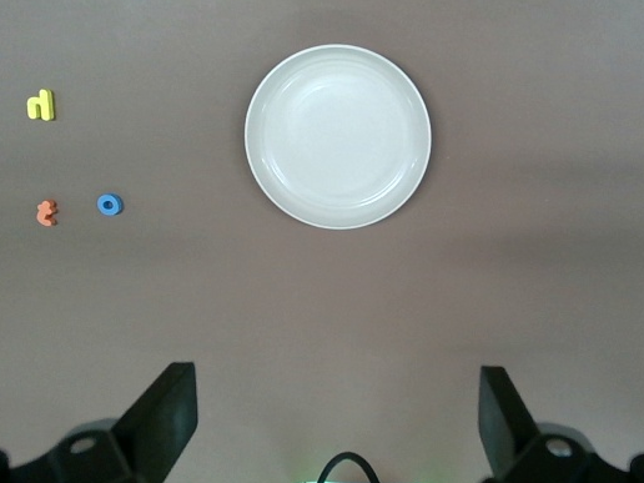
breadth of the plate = 198 mm
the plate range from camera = 534 mm
